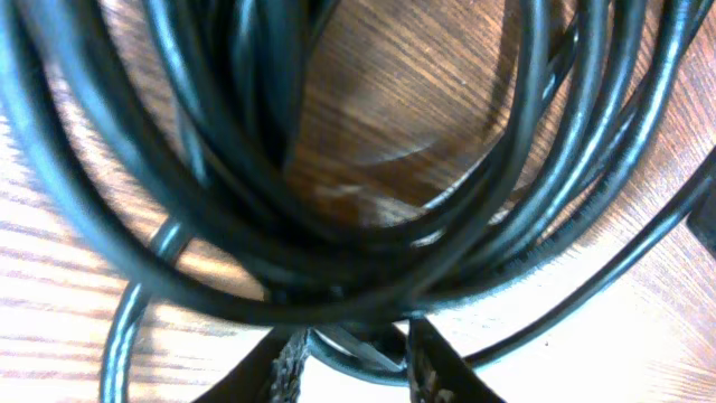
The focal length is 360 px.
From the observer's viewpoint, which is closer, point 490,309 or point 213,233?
point 213,233

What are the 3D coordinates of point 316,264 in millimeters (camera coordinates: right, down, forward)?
(-10, 14, 81)

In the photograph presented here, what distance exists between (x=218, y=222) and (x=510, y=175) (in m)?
0.069

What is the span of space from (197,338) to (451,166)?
0.082m

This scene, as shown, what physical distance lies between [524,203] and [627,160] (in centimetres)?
4.0

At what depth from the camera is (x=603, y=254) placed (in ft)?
0.506

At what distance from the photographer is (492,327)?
0.479 ft

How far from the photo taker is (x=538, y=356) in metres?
0.174

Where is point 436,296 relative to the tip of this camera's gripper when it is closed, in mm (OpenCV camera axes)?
(22, -9, 2)

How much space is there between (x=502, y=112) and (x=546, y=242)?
0.044 m

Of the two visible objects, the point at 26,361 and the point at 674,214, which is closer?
the point at 26,361

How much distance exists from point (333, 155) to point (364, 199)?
0.015 meters

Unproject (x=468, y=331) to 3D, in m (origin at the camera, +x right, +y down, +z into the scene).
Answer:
(0.043, 0.050, 0.141)

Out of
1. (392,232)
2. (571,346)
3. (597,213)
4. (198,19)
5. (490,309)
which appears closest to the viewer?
(198,19)

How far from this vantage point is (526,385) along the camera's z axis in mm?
184

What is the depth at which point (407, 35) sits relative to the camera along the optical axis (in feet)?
0.261

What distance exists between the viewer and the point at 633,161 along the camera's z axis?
0.110m

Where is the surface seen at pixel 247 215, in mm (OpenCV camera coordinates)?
(-24, 3, 77)

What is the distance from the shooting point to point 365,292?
8.3 centimetres

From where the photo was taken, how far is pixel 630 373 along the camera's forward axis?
9.35 inches

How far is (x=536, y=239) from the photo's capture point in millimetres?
108

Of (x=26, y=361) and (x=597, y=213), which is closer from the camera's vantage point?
(x=26, y=361)

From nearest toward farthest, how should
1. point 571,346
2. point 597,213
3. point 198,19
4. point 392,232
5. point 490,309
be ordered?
1. point 198,19
2. point 392,232
3. point 597,213
4. point 490,309
5. point 571,346

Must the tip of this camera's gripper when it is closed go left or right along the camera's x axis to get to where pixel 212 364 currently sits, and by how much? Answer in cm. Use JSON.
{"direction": "left", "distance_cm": 4.0}

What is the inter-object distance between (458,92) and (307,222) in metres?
0.050

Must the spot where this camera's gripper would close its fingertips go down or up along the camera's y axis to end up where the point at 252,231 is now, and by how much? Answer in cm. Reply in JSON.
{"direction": "up", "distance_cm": 2.8}

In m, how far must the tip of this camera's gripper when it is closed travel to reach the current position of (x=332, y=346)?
0.016
